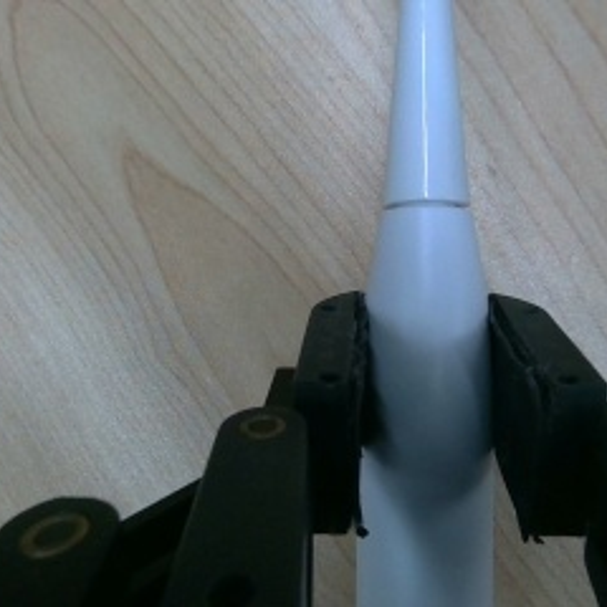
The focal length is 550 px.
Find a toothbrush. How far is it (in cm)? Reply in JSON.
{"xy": [426, 153], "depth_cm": 8.8}
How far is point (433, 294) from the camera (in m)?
0.09
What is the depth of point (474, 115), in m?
0.11
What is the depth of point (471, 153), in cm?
11.3
